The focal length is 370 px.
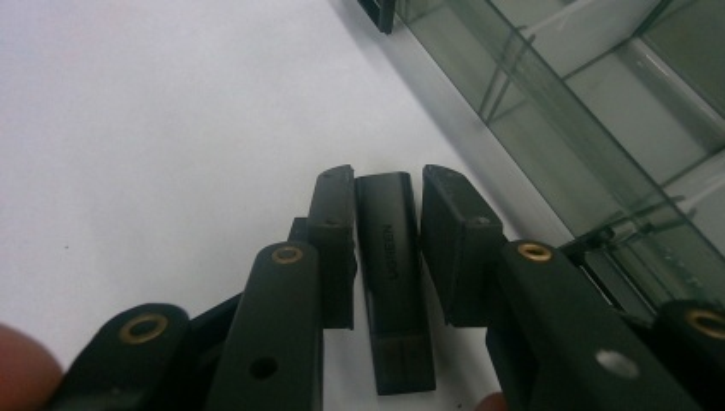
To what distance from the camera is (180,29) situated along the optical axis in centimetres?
14.3

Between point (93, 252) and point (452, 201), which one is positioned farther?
point (93, 252)

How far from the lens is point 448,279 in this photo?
0.082m

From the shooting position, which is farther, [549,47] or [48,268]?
[48,268]

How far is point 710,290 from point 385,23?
0.371 ft

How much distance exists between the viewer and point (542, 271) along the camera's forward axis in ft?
0.218

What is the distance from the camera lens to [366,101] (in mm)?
128

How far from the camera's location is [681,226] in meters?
0.070

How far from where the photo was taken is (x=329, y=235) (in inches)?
3.01

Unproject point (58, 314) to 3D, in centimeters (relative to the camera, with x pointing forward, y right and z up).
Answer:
(11.5, -9.5, -3.4)

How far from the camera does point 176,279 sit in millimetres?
116

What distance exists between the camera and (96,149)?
0.131 meters

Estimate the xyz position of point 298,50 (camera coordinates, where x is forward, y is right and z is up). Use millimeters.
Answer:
(136, -23, 57)

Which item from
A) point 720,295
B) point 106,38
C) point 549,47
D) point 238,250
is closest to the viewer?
point 720,295

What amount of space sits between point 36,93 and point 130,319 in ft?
0.427

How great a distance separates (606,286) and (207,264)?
111mm

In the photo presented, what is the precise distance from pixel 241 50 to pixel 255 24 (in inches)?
0.48

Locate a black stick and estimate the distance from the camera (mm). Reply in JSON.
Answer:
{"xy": [392, 283], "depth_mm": 97}
